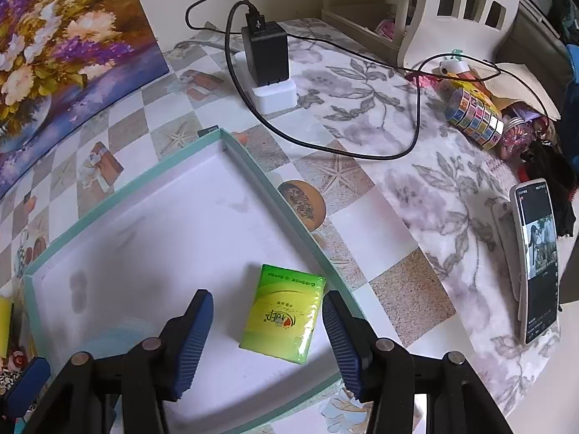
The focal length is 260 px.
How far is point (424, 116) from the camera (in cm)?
25.5
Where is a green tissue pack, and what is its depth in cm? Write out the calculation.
Pixel: (286, 301)
Opposite edges: (252, 304), (315, 321)
Size in the image = √((315 - 252)² + (321 - 304)²) = 65 px
Actual size ≈ 4.5 cm
Distance = focal length · actual size / size in the image = 260 · 4.5 / 65 = 18.0 cm
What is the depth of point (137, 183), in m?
0.226
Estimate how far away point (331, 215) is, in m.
0.219
